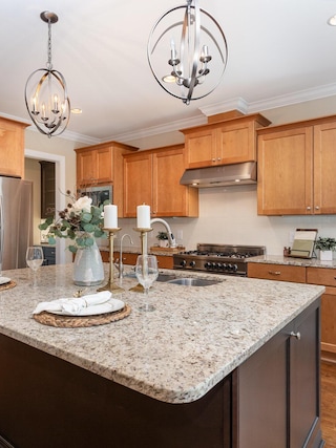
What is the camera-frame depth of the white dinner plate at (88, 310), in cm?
125.8
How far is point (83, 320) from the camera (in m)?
1.187
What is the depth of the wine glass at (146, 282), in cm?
142.2
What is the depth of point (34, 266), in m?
1.966
